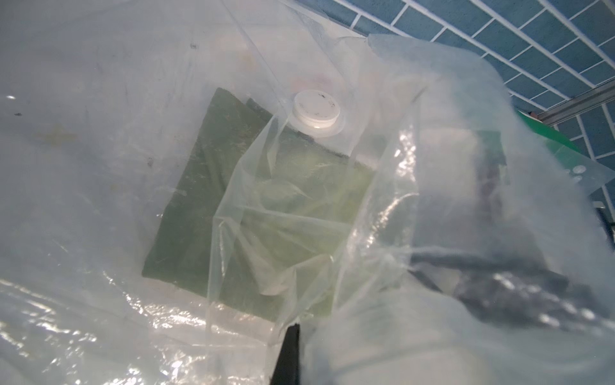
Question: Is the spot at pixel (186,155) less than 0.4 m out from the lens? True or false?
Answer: true

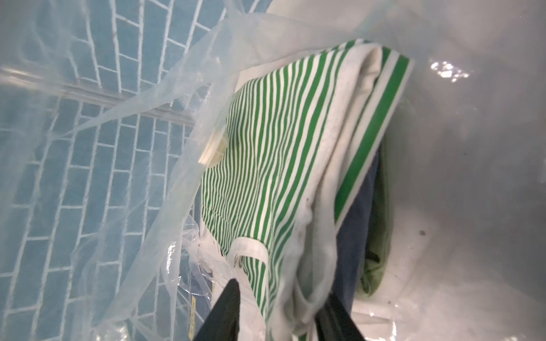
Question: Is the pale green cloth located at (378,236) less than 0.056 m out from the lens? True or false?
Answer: false

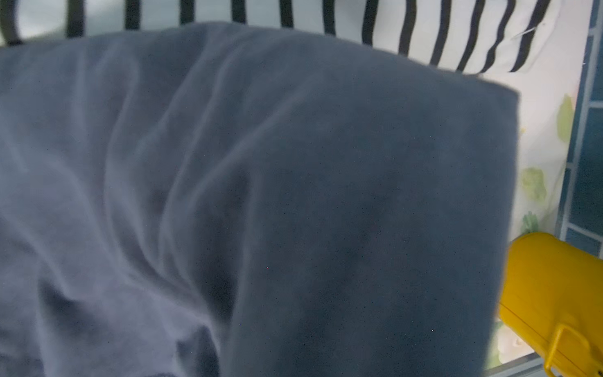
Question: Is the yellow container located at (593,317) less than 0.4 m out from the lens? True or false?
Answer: true

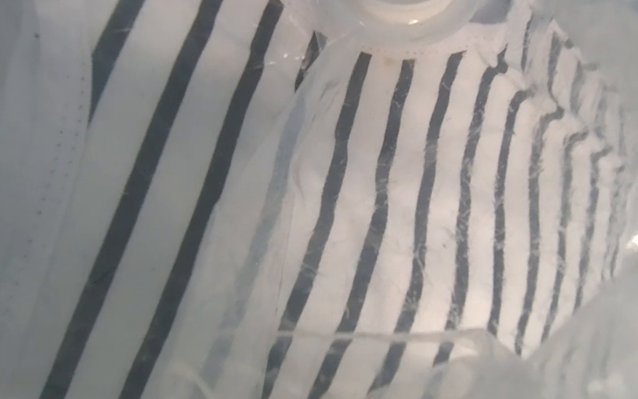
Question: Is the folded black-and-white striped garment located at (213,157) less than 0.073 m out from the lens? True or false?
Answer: false

